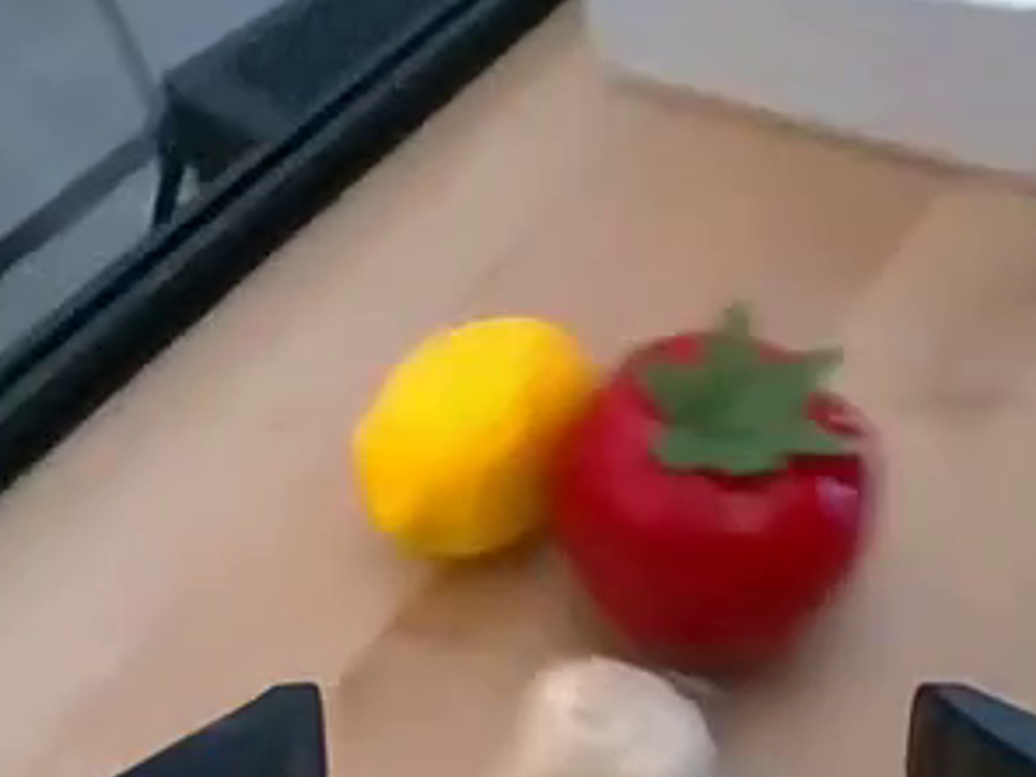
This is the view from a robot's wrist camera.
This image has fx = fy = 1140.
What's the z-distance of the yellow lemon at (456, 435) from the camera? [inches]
about 9.8 inches

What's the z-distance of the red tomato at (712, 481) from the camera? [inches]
about 8.6 inches

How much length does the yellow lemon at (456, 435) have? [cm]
about 5.9 centimetres

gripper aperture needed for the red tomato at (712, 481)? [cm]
about 6.3 centimetres

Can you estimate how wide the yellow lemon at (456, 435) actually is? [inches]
about 1.6 inches

